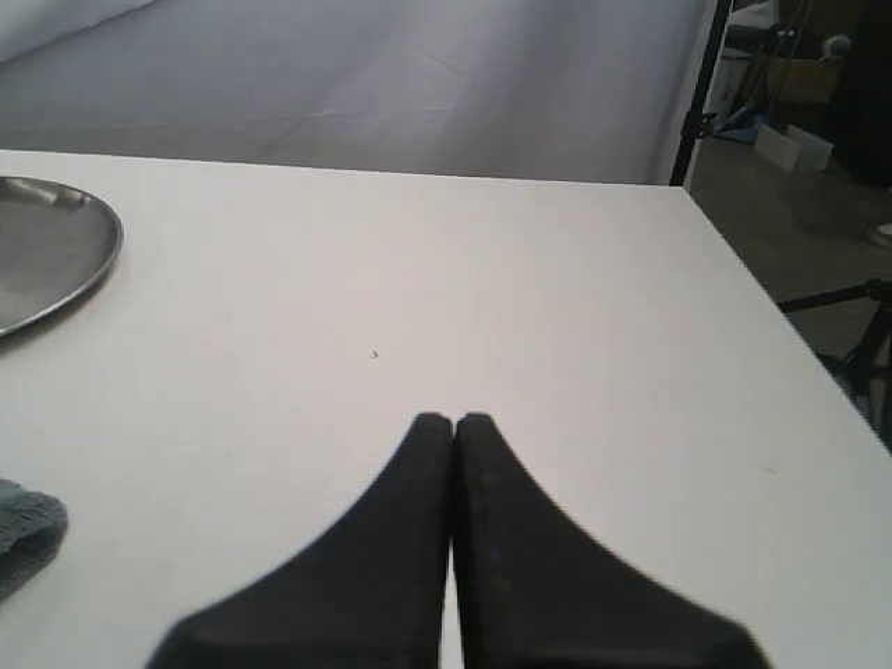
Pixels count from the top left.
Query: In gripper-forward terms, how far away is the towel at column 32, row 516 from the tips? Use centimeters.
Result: 13.2 centimeters.
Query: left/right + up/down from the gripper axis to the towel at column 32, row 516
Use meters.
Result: Shift 0.165 meters to the left and 0.102 meters down.
